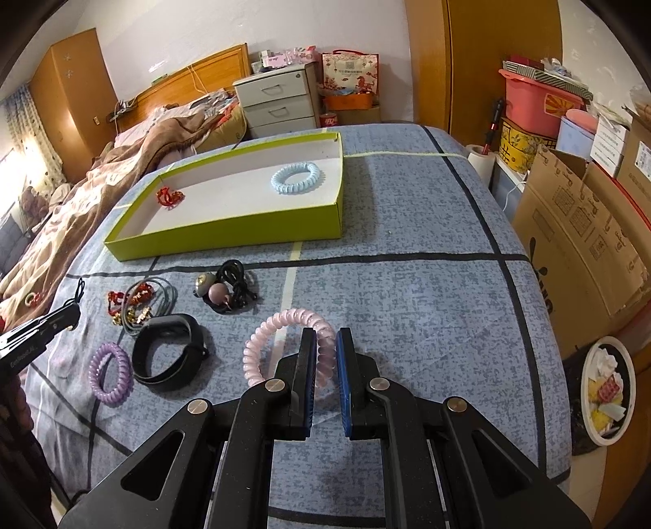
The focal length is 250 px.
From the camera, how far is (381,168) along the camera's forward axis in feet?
0.816

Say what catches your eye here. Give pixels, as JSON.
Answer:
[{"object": "black band", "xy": [167, 351]}, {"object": "purple coil tie", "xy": [111, 374]}, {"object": "light-blue coil tie", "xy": [299, 177]}, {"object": "pink coil tie", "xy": [280, 338]}]

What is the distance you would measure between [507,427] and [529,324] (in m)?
0.069

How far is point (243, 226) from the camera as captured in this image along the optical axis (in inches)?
7.27

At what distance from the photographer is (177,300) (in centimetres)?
17.9

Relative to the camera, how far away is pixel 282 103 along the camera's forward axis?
3.559 feet

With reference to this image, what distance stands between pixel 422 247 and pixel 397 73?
169.7cm

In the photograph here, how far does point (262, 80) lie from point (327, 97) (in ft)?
1.422

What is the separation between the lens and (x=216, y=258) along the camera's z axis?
0.201 m

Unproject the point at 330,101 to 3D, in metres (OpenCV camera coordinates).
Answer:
(0.043, -1.038, 1.248)

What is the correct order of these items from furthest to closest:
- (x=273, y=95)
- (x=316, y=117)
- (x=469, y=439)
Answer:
(x=316, y=117) > (x=273, y=95) > (x=469, y=439)

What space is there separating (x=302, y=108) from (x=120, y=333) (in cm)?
132.2

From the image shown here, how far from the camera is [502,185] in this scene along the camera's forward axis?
76.3 centimetres

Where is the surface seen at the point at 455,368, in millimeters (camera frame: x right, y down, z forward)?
(71, 51, 116)

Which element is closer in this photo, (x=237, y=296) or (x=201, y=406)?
(x=201, y=406)

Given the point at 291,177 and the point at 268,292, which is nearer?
the point at 268,292

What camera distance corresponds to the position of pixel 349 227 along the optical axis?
19.7 centimetres

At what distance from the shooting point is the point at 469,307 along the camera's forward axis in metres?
0.136
